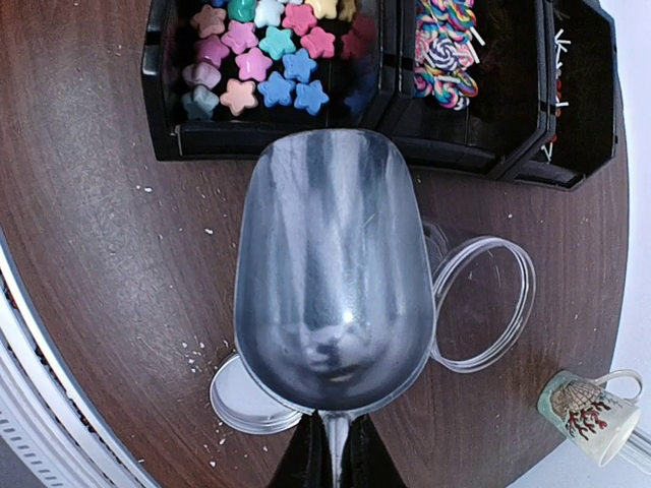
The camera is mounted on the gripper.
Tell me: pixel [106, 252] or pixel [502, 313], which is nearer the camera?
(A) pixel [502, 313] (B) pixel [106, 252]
B
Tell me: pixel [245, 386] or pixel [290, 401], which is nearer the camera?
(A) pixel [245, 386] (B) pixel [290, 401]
B
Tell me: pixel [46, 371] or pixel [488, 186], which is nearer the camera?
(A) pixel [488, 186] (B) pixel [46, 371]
B
